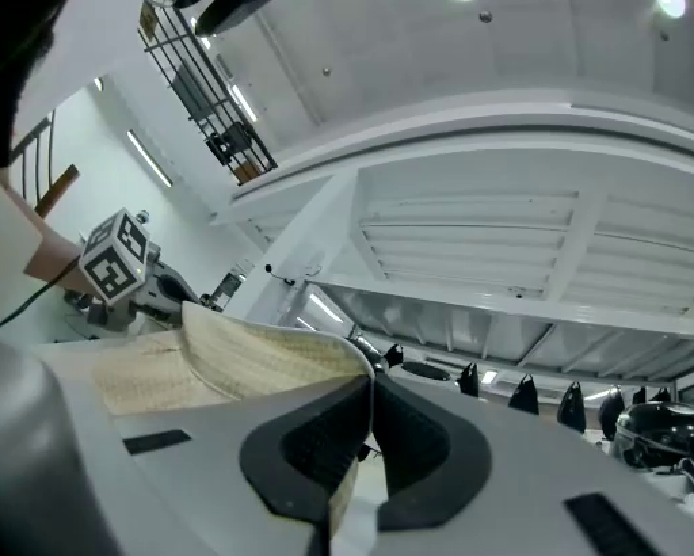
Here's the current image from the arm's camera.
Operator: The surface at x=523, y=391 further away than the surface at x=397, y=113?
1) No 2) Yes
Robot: 1
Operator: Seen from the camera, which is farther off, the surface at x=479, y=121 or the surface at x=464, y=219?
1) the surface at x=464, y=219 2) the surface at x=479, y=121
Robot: 1
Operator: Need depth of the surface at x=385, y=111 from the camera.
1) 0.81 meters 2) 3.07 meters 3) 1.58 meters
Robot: 2
